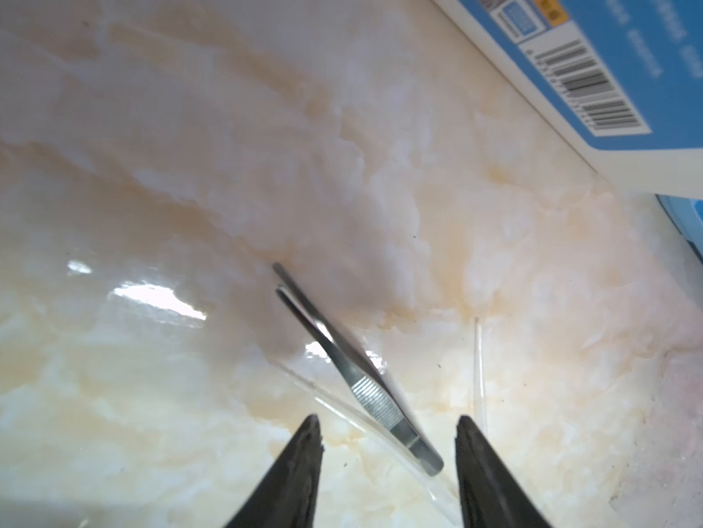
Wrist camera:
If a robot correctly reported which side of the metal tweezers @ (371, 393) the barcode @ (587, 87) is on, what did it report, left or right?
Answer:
right
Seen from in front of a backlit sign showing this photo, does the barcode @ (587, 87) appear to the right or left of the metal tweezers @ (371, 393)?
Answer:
right
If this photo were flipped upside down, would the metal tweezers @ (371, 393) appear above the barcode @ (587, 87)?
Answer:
yes
